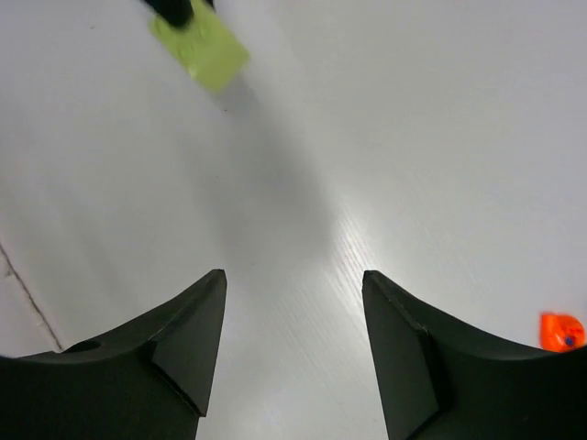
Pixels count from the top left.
[request] How far ahead of the fingertips, along the approach axis, is the orange lego at [561, 330]?
[reply] approximately 76 mm
[request] Where does the orange lego at [561, 330] sit laterally compared with the fingertips?
[reply] right 275 mm
